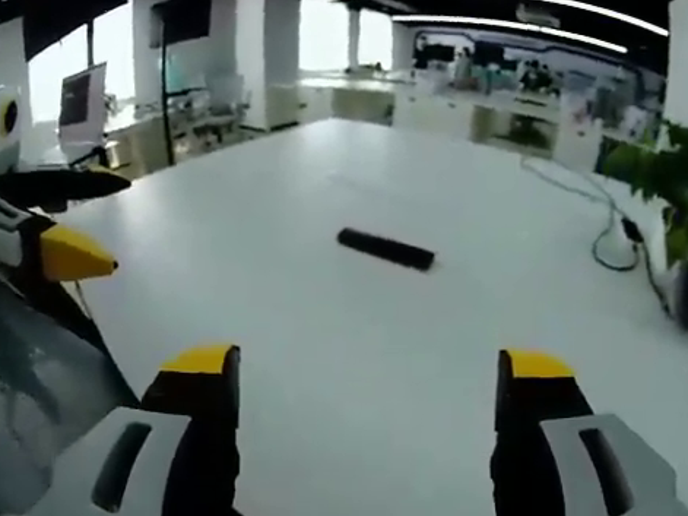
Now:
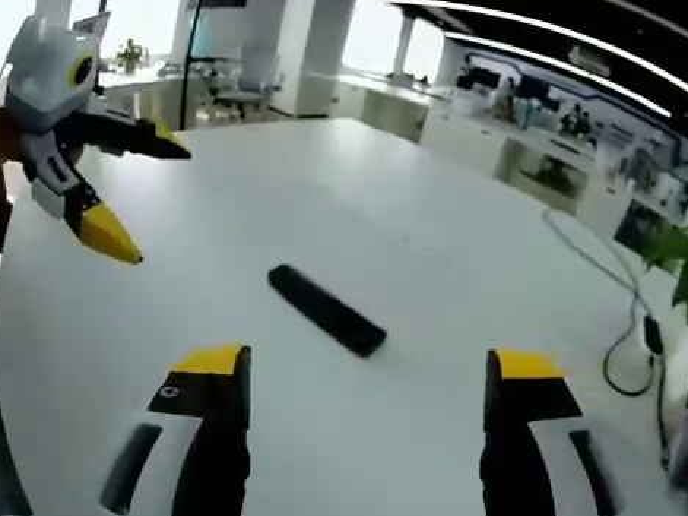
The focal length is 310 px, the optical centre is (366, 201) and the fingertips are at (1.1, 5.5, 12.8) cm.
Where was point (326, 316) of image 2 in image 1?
[388, 250]
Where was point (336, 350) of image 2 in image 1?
[401, 270]
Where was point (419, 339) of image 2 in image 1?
[459, 255]
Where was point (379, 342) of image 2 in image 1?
[431, 260]
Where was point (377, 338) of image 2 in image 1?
[429, 257]
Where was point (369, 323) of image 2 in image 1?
[420, 250]
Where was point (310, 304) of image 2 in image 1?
[374, 246]
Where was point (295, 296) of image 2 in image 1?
[361, 244]
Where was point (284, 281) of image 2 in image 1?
[350, 237]
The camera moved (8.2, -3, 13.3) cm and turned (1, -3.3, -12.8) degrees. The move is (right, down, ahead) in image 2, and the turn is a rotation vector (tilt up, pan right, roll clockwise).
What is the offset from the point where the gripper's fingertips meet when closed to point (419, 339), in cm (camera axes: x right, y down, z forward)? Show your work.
Same point in image 1: (459, 255)
Lens distortion: too large to triangulate
Estimated depth: about 31.1 cm
Right of the camera: about 5.9 cm
Down from the camera: about 15.2 cm
From the fingertips = (right, down, depth) - fingertips = (5.9, 15.2, 31.1) - (1.1, 5.5, 12.8) = (4.8, 9.7, 18.3) cm
If I closed now, would that point be between the fingertips? no
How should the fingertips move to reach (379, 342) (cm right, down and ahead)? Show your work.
Same point in image 1: (431, 260)
Lens distortion: too large to triangulate
Estimated depth: about 28.7 cm
Right of the camera: about 1.3 cm
Down from the camera: about 14.2 cm
From the fingertips = (right, down, depth) - fingertips = (1.3, 14.2, 28.7) - (1.1, 5.5, 12.8) = (0.2, 8.7, 15.9) cm
If I closed now, would that point be between the fingertips? no
